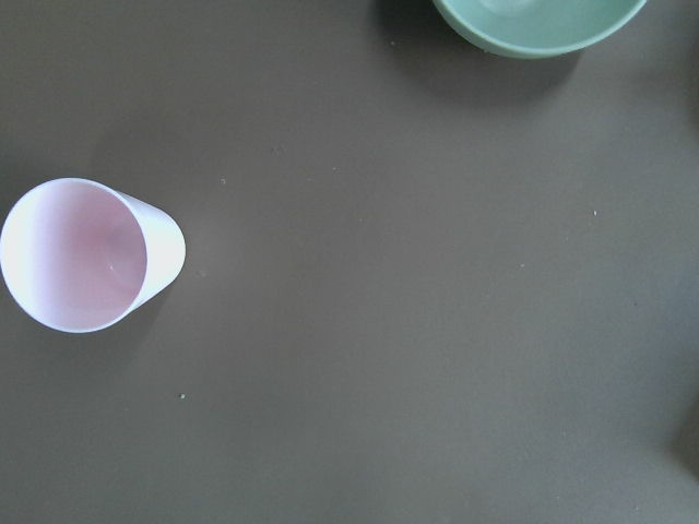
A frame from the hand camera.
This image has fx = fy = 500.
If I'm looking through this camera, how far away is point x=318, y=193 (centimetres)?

32.9

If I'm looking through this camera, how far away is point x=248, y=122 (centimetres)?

32.7

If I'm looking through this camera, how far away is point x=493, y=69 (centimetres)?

32.2

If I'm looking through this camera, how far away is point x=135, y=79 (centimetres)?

32.6

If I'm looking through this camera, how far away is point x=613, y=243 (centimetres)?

32.7

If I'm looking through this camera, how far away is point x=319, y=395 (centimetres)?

33.6

